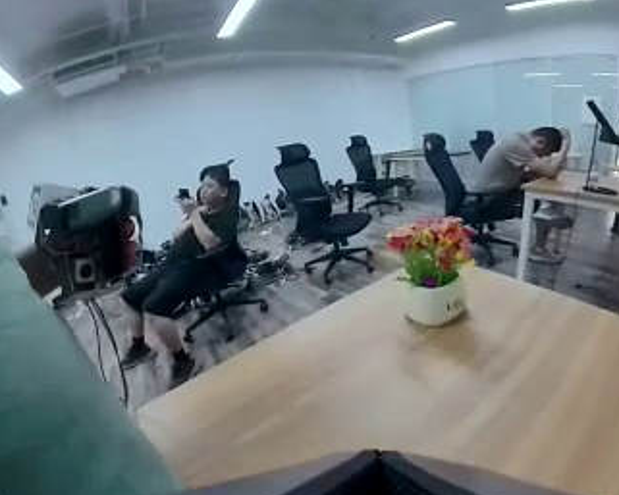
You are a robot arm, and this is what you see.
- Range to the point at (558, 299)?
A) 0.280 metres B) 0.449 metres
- B
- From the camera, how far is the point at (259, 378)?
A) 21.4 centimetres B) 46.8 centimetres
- B
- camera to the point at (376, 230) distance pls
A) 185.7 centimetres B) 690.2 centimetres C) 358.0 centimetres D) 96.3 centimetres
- C
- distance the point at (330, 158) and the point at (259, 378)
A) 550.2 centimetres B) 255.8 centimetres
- A
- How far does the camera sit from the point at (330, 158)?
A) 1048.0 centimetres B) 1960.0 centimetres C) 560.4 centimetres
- C
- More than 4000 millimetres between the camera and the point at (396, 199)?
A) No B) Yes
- B
